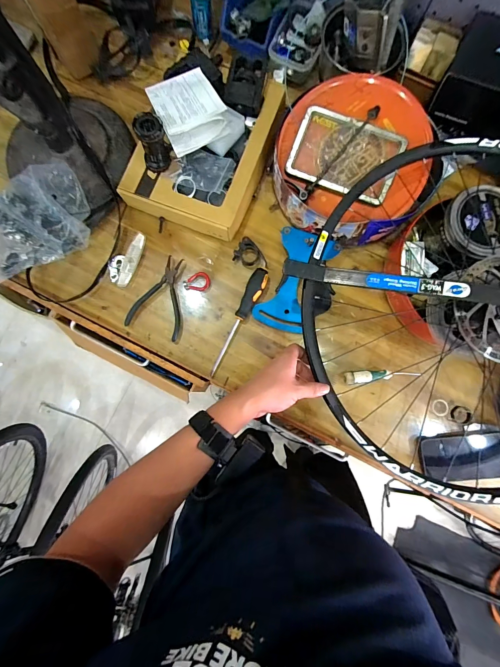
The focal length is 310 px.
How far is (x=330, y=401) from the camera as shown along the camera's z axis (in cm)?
46.2

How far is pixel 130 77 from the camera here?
69.5 cm

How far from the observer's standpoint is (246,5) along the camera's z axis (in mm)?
634

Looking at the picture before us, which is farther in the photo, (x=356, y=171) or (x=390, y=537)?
(x=390, y=537)

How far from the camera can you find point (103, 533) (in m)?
0.29

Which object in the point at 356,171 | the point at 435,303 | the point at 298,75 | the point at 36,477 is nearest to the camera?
the point at 435,303

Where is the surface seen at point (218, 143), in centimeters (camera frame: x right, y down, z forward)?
(-5.9, -35.2, 57.3)

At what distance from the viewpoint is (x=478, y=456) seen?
546mm

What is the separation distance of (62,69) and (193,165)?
416 millimetres

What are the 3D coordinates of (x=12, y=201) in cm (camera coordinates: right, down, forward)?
(-43.5, -24.1, 56.8)

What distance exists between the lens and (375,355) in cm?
60.7

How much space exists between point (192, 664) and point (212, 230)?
576 mm

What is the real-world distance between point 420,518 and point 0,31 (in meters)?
1.82

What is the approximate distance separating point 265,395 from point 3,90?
52.2 cm

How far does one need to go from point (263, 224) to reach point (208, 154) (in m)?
0.16

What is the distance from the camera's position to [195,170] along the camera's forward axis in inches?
22.93

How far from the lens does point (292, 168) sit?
1.887 ft

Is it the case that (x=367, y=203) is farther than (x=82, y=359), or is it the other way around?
(x=82, y=359)

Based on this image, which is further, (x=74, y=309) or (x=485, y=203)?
(x=74, y=309)

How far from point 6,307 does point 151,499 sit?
1.42m

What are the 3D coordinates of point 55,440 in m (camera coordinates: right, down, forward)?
(-0.824, 0.453, 1.316)

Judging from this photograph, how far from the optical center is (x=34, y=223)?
1.908ft

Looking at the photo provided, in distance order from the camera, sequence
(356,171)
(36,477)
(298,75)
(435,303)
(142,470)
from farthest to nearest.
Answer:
1. (36,477)
2. (298,75)
3. (356,171)
4. (435,303)
5. (142,470)
